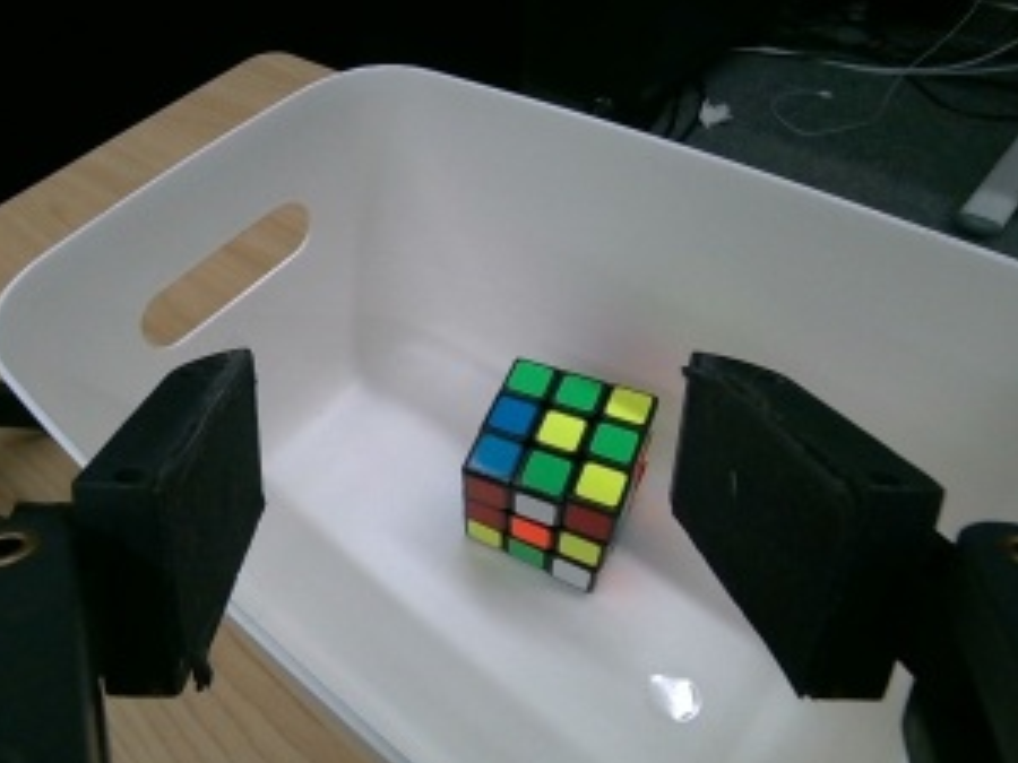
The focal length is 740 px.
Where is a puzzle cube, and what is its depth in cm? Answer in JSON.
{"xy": [551, 469], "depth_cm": 25.7}
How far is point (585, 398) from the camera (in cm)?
27.4
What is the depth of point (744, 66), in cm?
169.3
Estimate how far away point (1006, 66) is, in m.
1.548
